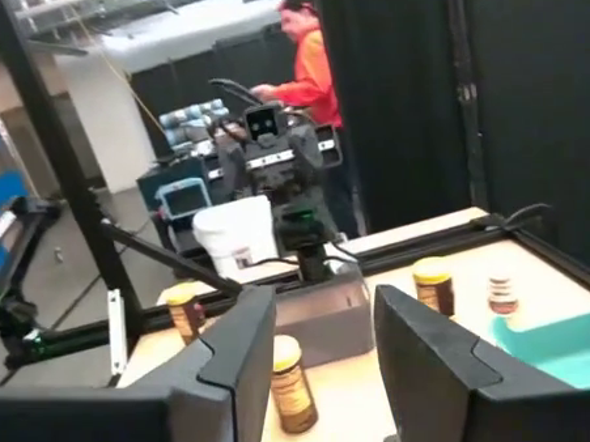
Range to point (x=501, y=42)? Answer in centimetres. 129
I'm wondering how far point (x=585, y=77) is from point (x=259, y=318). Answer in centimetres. 155
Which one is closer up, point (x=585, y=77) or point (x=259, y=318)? point (x=259, y=318)
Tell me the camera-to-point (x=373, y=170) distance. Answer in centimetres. 160
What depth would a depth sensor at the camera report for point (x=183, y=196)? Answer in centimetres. 258
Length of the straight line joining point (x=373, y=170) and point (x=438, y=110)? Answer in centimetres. 31
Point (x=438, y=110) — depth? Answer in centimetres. 141
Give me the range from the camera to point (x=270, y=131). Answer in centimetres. 57
